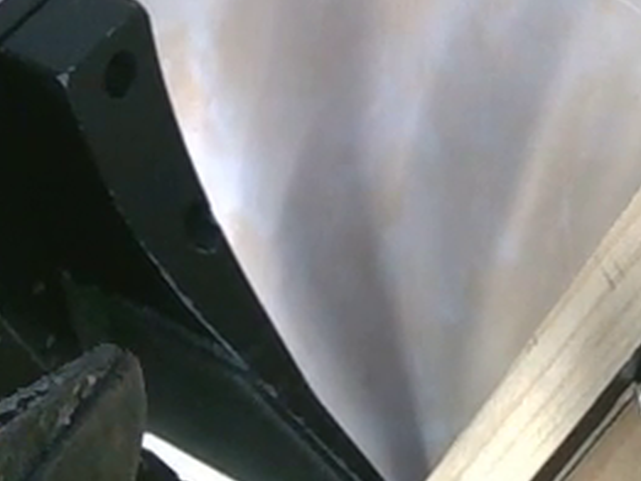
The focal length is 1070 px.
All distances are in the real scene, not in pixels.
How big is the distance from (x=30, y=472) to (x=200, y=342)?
0.250ft

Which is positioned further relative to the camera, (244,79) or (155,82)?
(244,79)

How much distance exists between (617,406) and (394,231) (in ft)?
0.232

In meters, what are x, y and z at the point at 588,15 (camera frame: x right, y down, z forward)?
(0.045, -0.037, 0.172)

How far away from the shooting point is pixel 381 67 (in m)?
0.216

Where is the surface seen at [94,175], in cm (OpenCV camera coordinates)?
(-3.4, -1.0, 16.8)

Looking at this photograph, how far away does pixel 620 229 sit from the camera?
0.148 m

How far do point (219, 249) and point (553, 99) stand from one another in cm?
6.3

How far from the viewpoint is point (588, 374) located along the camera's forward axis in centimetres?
15.3

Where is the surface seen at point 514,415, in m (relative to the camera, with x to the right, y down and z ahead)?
(0.031, 0.028, 0.165)

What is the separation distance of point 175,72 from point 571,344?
0.521 feet

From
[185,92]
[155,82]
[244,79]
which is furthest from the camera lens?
[185,92]

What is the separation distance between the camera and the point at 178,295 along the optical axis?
0.591 ft

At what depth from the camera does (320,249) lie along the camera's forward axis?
0.235 meters

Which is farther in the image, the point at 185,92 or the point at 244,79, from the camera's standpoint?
the point at 185,92

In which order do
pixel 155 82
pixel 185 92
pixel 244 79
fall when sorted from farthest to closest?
pixel 185 92 → pixel 244 79 → pixel 155 82

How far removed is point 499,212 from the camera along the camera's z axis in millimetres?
191

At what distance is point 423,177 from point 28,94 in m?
0.079

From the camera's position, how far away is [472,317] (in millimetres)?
198

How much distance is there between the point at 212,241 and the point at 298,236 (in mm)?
57

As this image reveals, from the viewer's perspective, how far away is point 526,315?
187mm

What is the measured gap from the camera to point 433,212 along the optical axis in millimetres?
205
